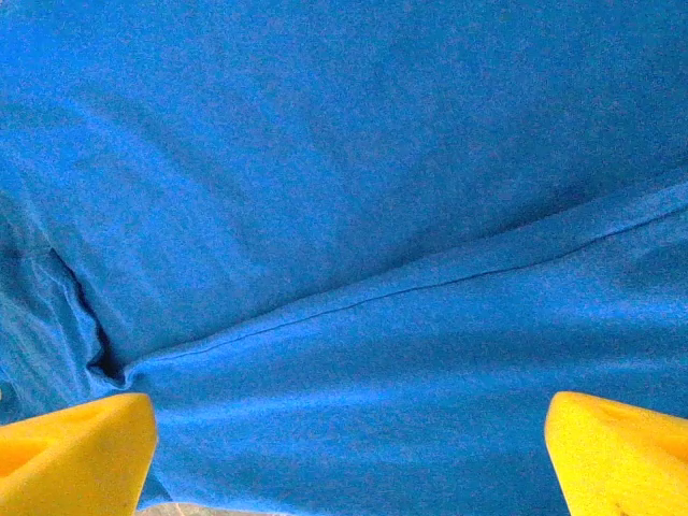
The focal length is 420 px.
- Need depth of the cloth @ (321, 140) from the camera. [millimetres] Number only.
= 169
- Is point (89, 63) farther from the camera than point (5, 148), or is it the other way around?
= point (5, 148)
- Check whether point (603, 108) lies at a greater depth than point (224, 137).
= No.
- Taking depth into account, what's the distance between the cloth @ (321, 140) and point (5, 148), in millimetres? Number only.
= 264
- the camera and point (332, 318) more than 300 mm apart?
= No.
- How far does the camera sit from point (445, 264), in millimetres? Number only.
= 154
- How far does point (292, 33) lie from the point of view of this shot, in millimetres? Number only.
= 163
